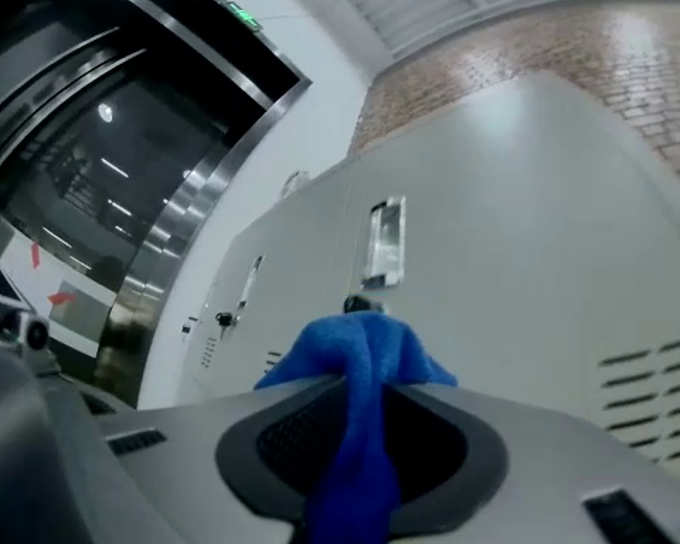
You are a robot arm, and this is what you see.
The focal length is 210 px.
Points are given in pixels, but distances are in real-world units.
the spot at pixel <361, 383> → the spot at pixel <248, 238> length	0.541 m
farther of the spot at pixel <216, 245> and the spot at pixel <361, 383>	The spot at pixel <216, 245>
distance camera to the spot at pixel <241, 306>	0.370 m
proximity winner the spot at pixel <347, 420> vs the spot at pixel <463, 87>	The spot at pixel <347, 420>
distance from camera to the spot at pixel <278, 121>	1.072 m
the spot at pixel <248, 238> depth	0.554 m
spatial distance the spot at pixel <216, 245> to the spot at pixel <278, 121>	0.847 m
